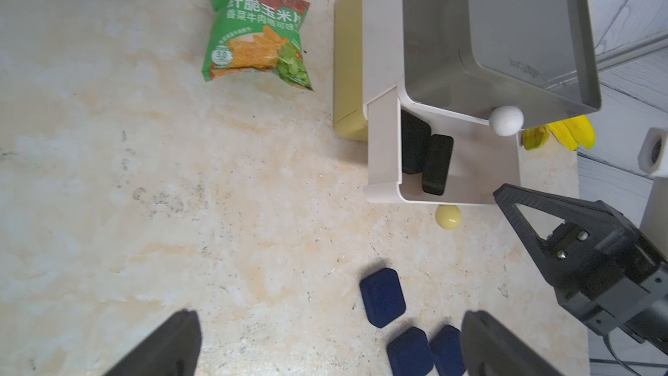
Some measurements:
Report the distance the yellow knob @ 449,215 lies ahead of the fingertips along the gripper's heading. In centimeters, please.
Approx. 19.2 centimeters.
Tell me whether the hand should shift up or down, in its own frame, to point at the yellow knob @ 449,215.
It's down.
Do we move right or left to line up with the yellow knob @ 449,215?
I'd say right.
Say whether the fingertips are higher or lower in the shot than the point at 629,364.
The fingertips are higher in the shot.
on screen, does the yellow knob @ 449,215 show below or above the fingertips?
In the photo, the yellow knob @ 449,215 is above the fingertips.
